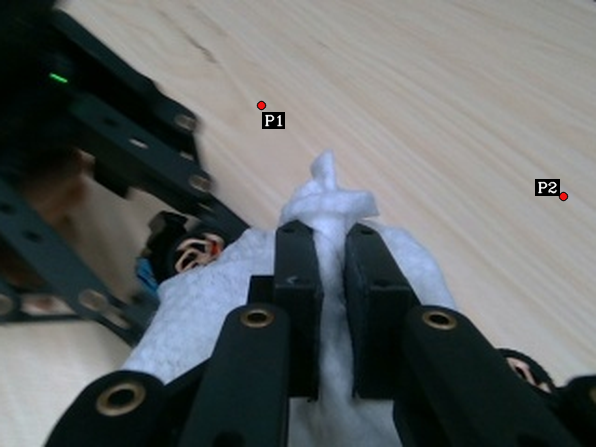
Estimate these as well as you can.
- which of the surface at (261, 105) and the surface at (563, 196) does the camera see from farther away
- the surface at (261, 105)
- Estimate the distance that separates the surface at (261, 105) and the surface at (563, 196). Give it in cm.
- approx. 18.6 centimetres
